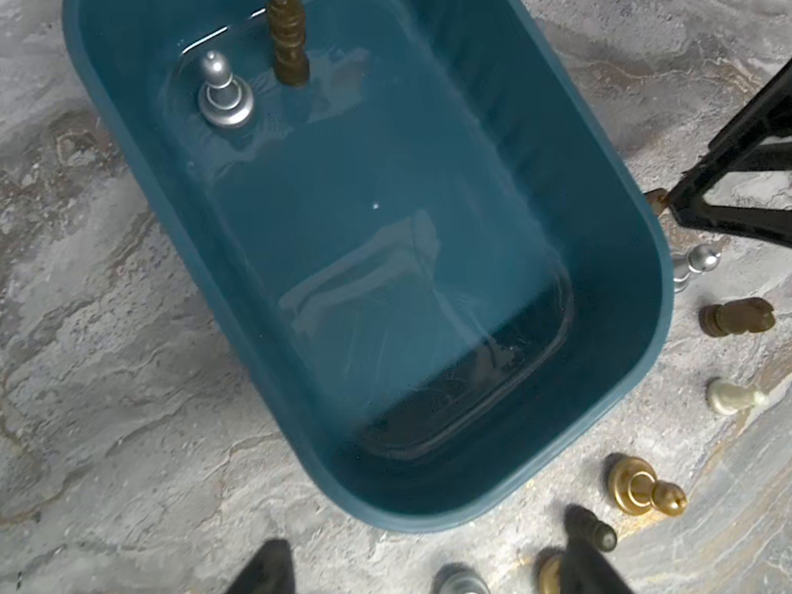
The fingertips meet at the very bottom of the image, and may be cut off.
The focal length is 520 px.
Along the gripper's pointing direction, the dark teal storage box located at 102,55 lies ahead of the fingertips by 14.4 cm.
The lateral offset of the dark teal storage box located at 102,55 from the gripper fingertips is 12.2 cm left.
